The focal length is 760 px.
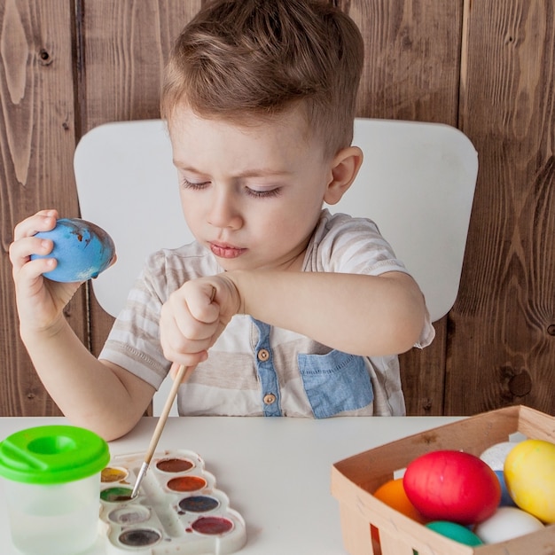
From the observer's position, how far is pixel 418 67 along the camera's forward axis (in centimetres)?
142

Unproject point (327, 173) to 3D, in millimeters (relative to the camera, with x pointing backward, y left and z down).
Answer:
(-1044, -69, -143)

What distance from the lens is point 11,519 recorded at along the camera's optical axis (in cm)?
62

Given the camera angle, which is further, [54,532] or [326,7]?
[326,7]

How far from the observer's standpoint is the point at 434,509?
0.59 m

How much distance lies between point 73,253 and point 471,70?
0.93 meters

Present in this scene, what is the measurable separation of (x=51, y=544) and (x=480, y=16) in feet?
3.93

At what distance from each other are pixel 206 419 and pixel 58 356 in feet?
0.64

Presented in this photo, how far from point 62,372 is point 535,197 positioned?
98 cm

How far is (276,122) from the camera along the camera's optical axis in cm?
92

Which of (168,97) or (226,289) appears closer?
(226,289)

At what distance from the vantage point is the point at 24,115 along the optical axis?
4.65ft

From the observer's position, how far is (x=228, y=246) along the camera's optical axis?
0.99 m

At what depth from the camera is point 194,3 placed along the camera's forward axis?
1372 millimetres

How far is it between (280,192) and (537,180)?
72 cm

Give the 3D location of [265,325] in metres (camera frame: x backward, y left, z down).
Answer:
(-1.14, 0.02, 0.07)

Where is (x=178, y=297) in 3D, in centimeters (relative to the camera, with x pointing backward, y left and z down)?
(-70, 9, 2)

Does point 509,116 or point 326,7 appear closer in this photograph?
point 326,7

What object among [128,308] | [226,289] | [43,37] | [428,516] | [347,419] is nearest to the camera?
[428,516]

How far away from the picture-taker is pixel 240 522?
650mm

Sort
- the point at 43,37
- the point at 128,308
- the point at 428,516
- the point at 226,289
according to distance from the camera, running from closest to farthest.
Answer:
the point at 428,516, the point at 226,289, the point at 128,308, the point at 43,37

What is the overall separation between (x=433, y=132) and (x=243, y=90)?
49 cm

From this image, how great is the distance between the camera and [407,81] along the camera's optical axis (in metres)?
1.42
